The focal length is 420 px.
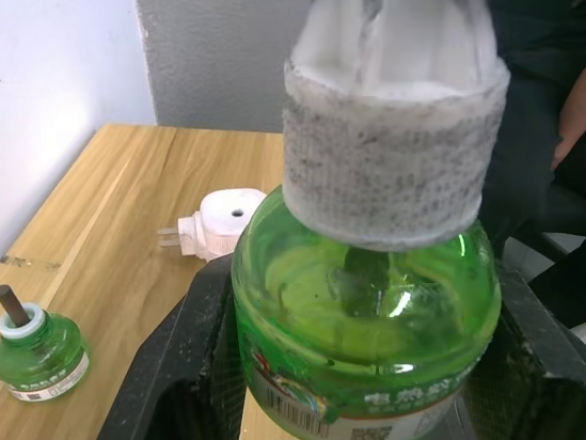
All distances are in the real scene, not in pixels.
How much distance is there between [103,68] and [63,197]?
215 millimetres

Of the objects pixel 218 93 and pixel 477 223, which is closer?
pixel 477 223

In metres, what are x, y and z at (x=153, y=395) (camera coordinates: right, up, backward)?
(-0.019, -0.024, -0.056)

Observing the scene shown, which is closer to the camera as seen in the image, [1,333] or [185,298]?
[185,298]

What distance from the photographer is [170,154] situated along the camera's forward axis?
1.507ft

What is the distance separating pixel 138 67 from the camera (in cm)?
66.1

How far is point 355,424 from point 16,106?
40.4 cm

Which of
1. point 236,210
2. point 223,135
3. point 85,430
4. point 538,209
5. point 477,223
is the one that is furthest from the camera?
point 538,209

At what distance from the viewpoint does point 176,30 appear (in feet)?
2.136

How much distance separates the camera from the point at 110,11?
55.0 cm

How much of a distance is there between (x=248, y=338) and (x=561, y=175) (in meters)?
0.952

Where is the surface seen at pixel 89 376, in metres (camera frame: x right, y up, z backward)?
(-0.123, -0.095, -0.255)

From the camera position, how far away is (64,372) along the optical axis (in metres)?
0.245

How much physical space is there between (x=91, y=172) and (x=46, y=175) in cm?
3.9

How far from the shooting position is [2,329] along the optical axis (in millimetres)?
230

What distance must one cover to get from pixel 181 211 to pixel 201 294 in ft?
1.057

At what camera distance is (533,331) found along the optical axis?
0.198ft

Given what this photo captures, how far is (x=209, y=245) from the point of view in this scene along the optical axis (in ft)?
1.053

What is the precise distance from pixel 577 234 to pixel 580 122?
0.739ft

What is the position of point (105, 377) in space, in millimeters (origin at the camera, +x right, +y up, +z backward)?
(-114, -95, -255)

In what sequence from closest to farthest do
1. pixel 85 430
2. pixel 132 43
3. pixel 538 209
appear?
1. pixel 85 430
2. pixel 132 43
3. pixel 538 209

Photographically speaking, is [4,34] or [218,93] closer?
[4,34]

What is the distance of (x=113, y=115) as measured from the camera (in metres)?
0.564
